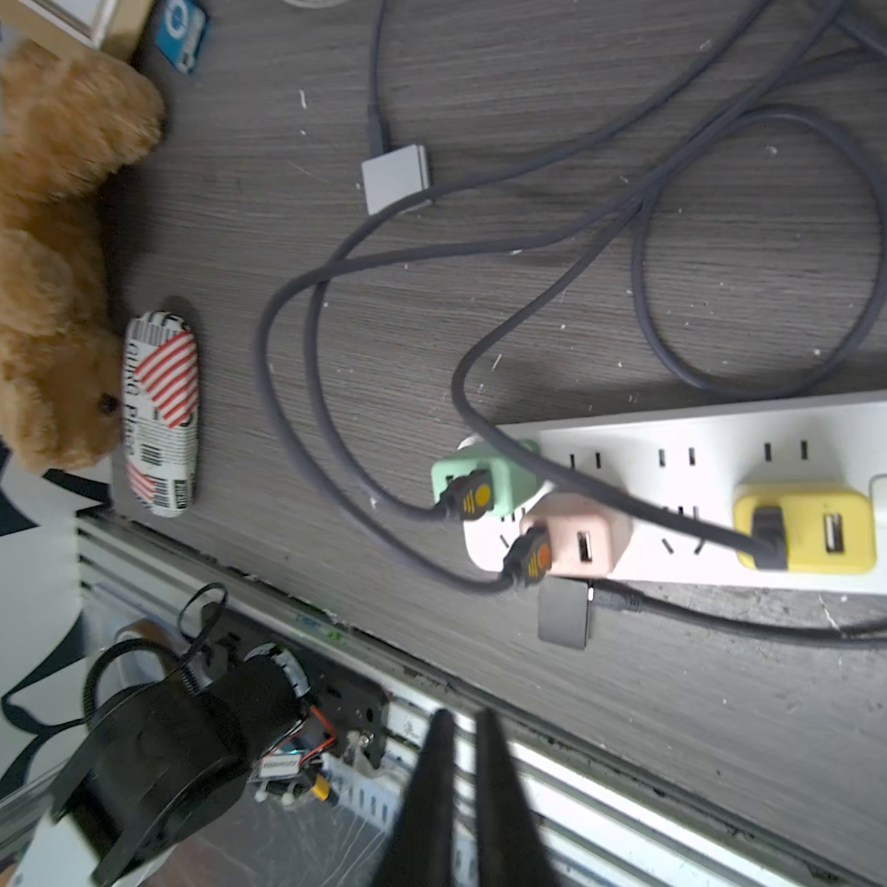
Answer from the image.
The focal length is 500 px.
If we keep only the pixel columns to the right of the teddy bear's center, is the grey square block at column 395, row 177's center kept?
Yes
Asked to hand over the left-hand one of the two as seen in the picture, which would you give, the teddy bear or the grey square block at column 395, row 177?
The teddy bear
